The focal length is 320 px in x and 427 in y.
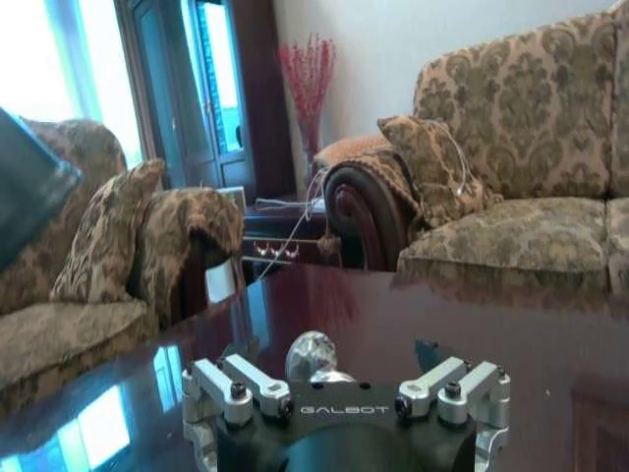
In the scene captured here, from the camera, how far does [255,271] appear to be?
67.03 inches

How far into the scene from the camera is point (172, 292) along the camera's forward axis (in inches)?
37.05

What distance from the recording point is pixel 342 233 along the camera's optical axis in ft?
4.070

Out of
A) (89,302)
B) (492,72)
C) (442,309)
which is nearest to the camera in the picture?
(442,309)

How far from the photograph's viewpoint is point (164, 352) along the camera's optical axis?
48.6cm

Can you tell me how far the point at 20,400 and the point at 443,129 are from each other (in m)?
1.429

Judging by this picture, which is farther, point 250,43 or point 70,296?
point 250,43

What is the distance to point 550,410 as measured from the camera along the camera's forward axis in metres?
0.270

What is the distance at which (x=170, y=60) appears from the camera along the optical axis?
9.243ft

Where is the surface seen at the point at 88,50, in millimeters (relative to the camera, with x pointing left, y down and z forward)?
(2161, -1352, 3007)

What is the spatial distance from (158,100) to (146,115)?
9.69 inches

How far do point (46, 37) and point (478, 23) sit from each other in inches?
136.11

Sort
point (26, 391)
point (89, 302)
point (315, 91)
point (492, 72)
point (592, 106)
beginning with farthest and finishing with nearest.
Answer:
point (315, 91) > point (492, 72) > point (592, 106) > point (89, 302) > point (26, 391)

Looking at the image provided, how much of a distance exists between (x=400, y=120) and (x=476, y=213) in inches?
14.71

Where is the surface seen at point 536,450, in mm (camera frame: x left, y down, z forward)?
(-165, 118, 239)

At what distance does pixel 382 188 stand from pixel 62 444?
0.939 metres

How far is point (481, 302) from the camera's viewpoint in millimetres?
468

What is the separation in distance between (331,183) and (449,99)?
0.668 meters

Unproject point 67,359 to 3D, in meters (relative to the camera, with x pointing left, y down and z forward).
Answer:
(0.585, 0.207, 0.742)

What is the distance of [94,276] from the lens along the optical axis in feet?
3.207

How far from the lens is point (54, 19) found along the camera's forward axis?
2.845 meters

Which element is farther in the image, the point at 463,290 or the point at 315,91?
the point at 315,91

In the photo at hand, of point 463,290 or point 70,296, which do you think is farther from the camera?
point 70,296
